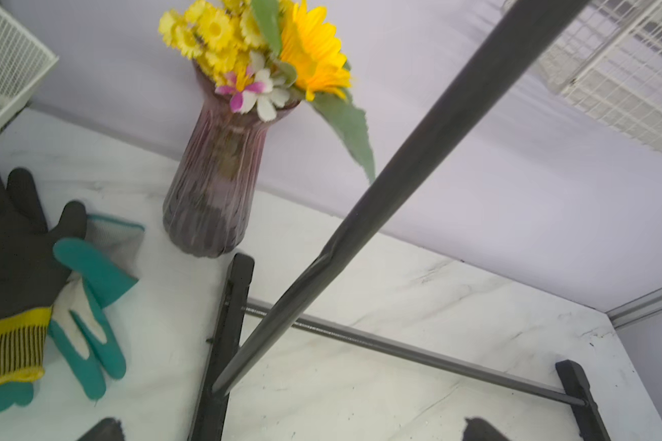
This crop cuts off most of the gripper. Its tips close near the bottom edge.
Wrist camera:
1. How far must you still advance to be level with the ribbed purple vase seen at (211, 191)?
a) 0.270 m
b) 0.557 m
a
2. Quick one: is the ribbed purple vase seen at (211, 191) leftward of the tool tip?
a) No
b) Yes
b
